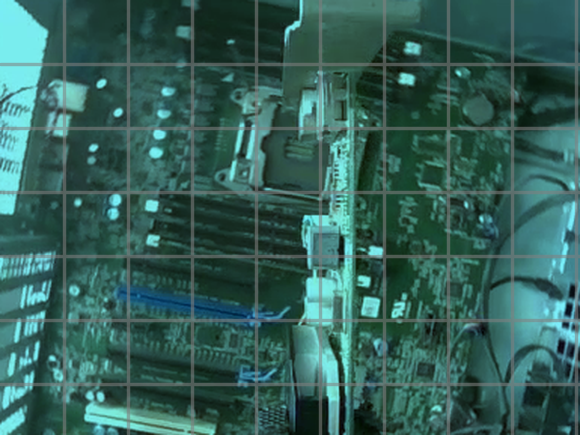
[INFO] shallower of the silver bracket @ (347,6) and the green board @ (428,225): The silver bracket.
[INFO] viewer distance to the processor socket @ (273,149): 399 millimetres.
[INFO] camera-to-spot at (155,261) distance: 392 millimetres.
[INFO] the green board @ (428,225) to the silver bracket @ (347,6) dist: 309 millimetres.
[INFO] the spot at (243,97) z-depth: 400 millimetres.
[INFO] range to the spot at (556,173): 424 millimetres.
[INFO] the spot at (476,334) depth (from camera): 398 millimetres.
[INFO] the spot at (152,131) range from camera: 398 millimetres.
